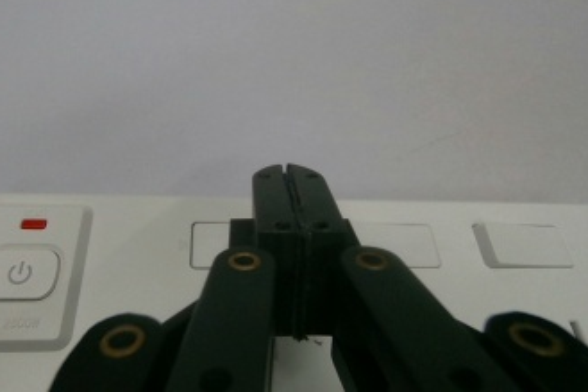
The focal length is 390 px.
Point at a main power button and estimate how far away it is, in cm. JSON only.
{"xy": [20, 280], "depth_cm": 9.8}
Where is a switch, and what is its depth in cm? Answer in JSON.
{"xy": [517, 246], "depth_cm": 11.8}
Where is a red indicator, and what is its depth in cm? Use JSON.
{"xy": [31, 224], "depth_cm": 10.6}
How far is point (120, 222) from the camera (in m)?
0.111
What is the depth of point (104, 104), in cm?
16.2
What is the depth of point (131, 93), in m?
0.166
